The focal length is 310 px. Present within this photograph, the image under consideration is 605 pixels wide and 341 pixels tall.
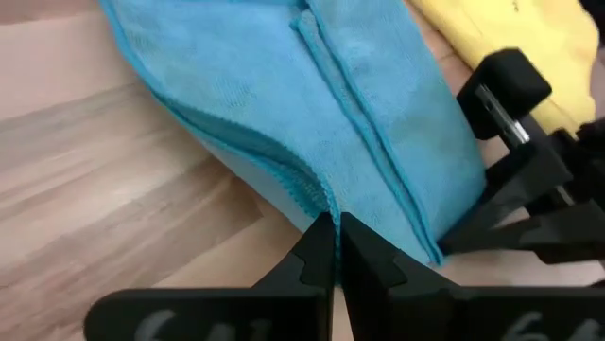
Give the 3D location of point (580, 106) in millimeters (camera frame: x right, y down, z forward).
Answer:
(284, -69, 311)

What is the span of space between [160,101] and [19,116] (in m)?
0.053

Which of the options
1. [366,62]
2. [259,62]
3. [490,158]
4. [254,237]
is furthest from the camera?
[490,158]

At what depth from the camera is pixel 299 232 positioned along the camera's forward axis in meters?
0.154

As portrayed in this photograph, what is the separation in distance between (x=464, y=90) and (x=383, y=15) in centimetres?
7.8

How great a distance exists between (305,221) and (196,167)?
58 mm

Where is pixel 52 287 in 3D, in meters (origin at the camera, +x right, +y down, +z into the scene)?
(-0.091, 0.041, 0.109)

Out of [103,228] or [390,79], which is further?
[390,79]

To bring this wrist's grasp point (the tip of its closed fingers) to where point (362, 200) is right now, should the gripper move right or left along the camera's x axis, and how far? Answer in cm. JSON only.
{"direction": "right", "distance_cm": 2.1}

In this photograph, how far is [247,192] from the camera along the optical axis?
5.92 inches

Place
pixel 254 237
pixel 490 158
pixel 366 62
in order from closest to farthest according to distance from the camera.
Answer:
pixel 254 237
pixel 366 62
pixel 490 158

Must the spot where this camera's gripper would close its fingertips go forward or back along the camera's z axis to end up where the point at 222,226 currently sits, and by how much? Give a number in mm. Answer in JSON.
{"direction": "forward", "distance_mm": 31}

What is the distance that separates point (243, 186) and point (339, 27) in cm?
12.4

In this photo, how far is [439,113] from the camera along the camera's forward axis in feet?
0.687

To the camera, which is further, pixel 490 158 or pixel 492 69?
pixel 490 158

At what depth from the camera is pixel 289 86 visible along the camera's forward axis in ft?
0.576

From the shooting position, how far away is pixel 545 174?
165 mm

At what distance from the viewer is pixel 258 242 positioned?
144 mm

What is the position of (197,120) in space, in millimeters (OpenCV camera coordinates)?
(-50, -24, 140)

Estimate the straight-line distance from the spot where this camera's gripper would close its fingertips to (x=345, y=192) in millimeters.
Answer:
58

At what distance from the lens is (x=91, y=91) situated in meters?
0.138

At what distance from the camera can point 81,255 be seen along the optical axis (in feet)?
0.380

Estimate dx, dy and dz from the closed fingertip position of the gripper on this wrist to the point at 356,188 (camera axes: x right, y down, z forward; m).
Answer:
(0.018, -0.011, 0.060)

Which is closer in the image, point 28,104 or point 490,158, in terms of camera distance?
point 28,104

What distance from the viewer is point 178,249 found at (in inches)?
5.10

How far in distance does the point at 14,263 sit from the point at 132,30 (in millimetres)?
112
